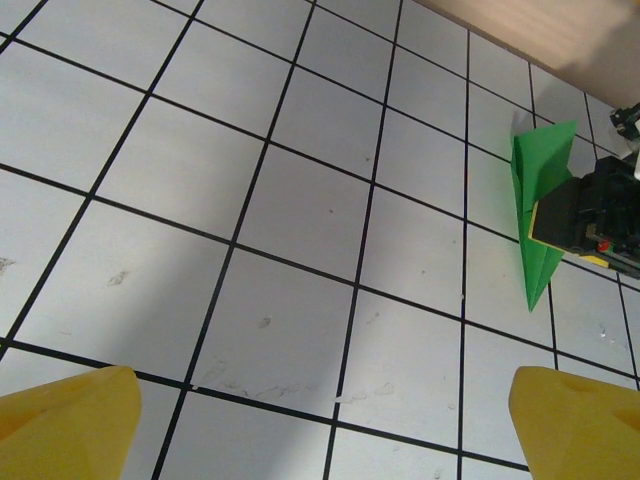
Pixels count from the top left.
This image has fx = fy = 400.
How far into the scene is the plane seen at x=546, y=158, counting from the camera? About 40.8 cm.
How far into the scene is the surface at x=302, y=161, counting from the camera? About 33.6 cm.
How far into the scene is the surface at x=68, y=301, counting from the camera? About 23.4 cm.
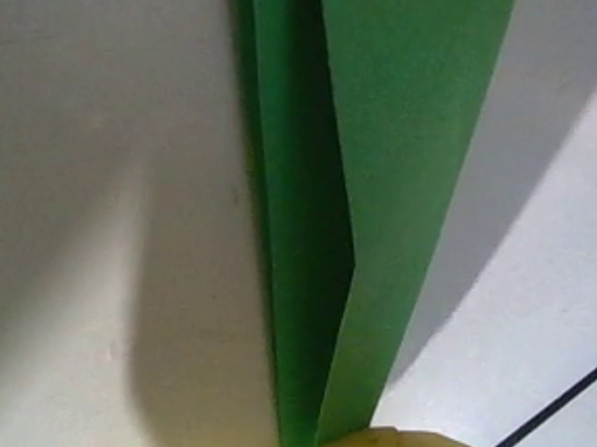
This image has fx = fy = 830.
How far into the scene is the surface at x=169, y=208, counting from the camera? About 6.4 cm.
How far into the scene is the surface at x=335, y=385, counting from the camera? About 8.6 cm.
How far into the scene is the surface at x=69, y=227, counting from the camera? About 5.9 cm.
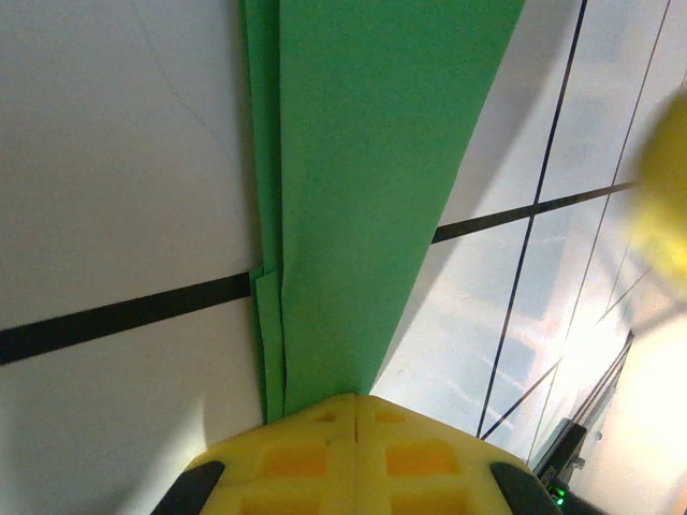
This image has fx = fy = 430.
How far into the scene is the folded paper seen at x=365, y=182, counting from the camera? About 7.4 cm.
How far into the scene is the surface at x=366, y=430, counting from the camera? About 7.3 cm.
How far into the scene is the surface at x=220, y=290, counting from the camera? About 6.1 cm.
